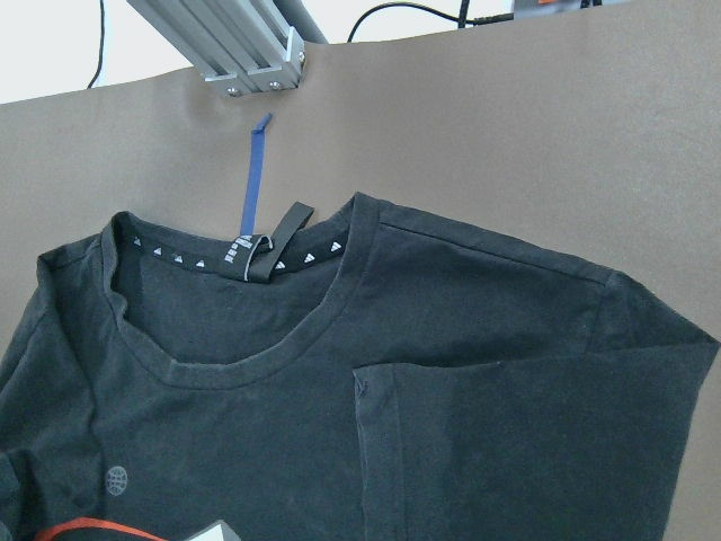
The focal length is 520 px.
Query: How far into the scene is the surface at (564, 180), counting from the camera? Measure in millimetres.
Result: I'd estimate 286 millimetres.
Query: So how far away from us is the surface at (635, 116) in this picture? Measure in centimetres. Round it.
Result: It's 28 centimetres away.
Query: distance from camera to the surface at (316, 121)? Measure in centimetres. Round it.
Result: Somewhere near 35 centimetres.
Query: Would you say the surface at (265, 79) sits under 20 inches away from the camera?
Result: Yes.
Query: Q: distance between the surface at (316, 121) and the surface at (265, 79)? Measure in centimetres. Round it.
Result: My estimate is 4 centimetres.
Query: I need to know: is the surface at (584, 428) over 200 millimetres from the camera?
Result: Yes.
